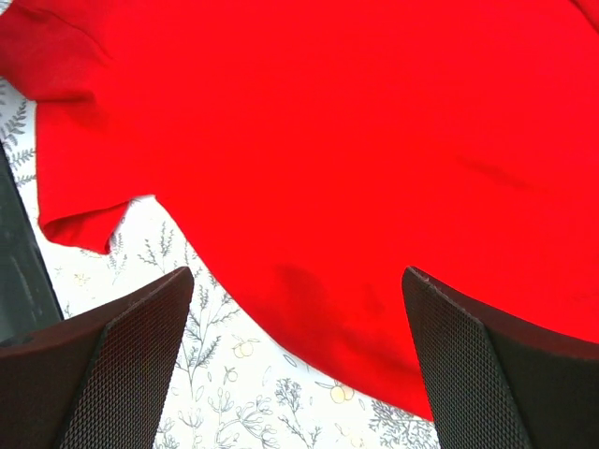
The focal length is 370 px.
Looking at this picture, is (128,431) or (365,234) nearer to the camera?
(128,431)

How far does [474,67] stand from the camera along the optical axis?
0.779 feet

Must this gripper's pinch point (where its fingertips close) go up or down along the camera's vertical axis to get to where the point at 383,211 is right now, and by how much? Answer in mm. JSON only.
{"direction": "up", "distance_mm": 30}

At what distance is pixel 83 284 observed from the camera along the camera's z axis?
260mm

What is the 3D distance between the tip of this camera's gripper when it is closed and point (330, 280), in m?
0.090

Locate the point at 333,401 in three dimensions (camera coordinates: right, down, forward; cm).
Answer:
(2.1, 11.0, 23.2)

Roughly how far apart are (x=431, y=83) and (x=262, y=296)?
17.8cm

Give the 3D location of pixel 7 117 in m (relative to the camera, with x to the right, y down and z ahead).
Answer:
(-0.226, -0.086, 0.280)

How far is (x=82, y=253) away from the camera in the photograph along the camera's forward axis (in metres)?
0.262

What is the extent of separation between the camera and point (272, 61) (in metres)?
0.253

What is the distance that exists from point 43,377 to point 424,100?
243mm

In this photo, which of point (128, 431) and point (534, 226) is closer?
point (128, 431)

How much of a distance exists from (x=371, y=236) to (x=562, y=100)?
0.473ft

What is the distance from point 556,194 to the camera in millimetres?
219

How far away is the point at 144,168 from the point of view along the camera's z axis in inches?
10.03

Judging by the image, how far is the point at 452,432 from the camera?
0.333 feet

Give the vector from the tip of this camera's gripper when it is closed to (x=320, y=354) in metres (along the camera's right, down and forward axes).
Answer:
(0.014, 0.059, 0.078)

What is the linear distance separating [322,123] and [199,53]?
0.102m

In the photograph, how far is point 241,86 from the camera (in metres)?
0.252

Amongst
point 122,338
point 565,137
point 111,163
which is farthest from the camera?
point 111,163

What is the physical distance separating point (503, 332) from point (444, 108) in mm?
192

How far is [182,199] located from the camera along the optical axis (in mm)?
252

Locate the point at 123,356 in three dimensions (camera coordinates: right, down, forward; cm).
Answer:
(-4.5, 3.2, 9.2)

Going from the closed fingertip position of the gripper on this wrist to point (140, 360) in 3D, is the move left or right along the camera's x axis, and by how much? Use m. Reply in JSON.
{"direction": "left", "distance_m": 0.043}

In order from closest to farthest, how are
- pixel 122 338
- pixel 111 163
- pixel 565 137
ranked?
1. pixel 122 338
2. pixel 565 137
3. pixel 111 163

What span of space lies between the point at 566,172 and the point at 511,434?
0.202 metres

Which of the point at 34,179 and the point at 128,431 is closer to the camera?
the point at 128,431
